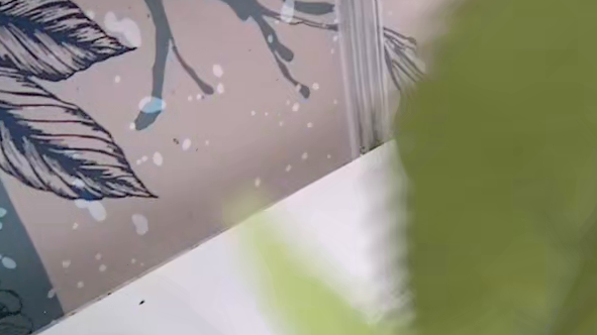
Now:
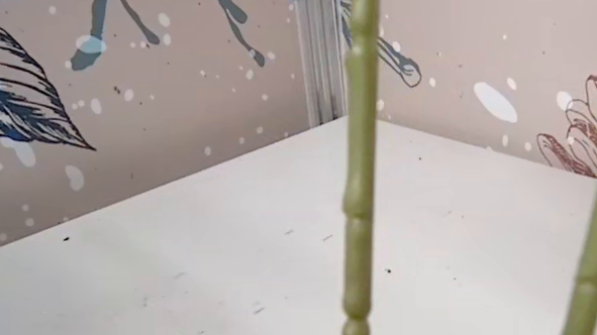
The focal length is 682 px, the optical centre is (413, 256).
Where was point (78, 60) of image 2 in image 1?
[140, 120]
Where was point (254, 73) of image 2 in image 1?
[299, 105]
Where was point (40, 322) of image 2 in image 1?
out of view
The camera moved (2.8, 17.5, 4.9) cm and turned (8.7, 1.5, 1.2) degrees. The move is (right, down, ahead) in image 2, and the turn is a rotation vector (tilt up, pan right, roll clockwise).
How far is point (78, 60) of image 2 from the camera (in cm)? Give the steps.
Match in image 1: (140, 120)
Lens distortion: small, but non-square pixels can throw off triangulation
Estimated depth ≈ 71.7 cm
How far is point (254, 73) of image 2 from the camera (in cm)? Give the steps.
Match in image 1: (299, 105)
Lens distortion: small, but non-square pixels can throw off triangulation
Estimated depth ≈ 87.5 cm
